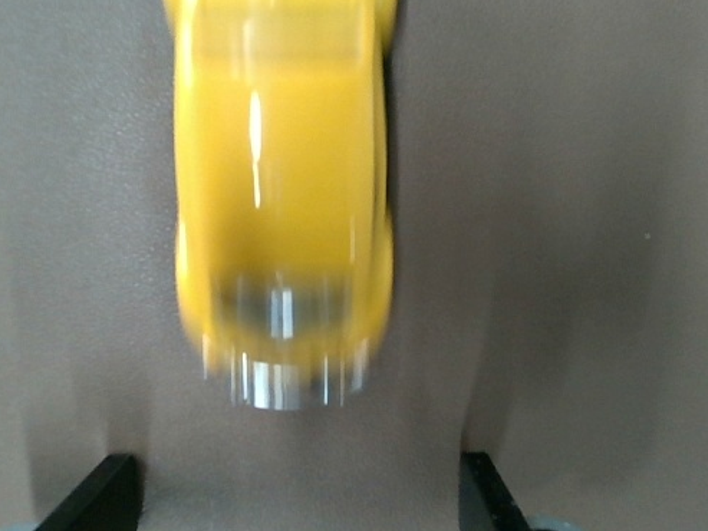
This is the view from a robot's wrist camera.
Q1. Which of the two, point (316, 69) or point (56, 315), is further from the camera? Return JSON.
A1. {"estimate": "point (56, 315)"}

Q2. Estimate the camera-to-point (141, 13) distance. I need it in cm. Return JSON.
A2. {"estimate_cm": 12.3}

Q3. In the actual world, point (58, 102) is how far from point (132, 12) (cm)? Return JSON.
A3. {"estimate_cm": 2.7}

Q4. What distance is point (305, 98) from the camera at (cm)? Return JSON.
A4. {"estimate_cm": 10.6}

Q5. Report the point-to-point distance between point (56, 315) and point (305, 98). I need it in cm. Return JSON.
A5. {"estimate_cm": 8.2}

